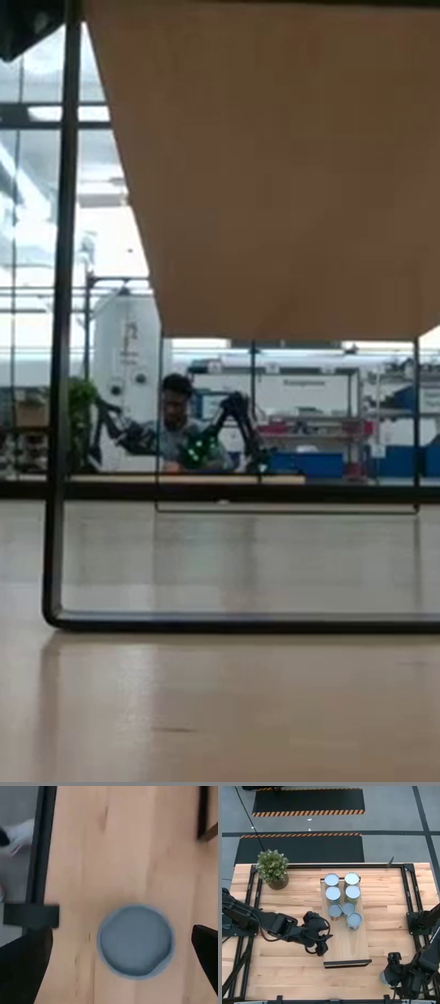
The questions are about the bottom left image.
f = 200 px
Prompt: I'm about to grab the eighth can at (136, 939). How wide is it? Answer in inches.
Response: That'd be about 2.5 inches.

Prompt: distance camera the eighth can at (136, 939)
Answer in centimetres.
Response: Roughly 17.0 centimetres.

